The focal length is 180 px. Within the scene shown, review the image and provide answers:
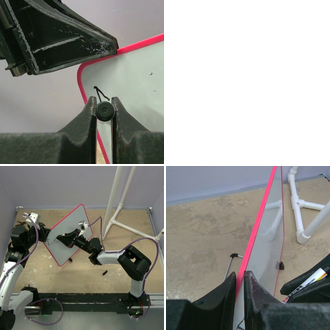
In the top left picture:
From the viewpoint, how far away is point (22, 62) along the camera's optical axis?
0.620ft

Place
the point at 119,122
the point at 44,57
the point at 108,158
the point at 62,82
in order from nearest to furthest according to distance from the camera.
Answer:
the point at 119,122
the point at 44,57
the point at 108,158
the point at 62,82

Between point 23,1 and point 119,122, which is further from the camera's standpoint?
point 23,1

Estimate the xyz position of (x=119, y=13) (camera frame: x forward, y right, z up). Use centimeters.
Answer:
(54.4, 11.6, 20.8)

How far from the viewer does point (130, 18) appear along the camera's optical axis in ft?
1.802

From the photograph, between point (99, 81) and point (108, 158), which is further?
point (108, 158)

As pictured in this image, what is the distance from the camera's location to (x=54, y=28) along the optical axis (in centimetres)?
17.5

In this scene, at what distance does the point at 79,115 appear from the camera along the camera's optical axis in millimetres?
106

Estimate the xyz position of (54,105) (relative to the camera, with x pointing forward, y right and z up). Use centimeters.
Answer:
(64.1, -9.3, -8.0)

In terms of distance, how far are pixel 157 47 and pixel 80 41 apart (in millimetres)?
70

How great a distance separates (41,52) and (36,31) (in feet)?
0.069

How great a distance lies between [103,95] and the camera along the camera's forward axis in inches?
7.88

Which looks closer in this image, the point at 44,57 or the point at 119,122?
the point at 119,122

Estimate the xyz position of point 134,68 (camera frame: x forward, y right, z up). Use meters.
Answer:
(0.164, 0.049, 0.013)

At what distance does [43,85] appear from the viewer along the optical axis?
2.014ft

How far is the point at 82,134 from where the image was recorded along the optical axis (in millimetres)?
76

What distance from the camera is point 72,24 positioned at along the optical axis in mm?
167

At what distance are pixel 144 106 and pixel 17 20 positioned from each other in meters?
0.141

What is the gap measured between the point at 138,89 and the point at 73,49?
74 mm

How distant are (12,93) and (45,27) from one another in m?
0.488

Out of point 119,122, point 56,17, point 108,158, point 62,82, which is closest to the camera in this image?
point 119,122

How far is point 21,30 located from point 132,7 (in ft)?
1.501

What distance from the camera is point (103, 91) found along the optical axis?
19.8 centimetres
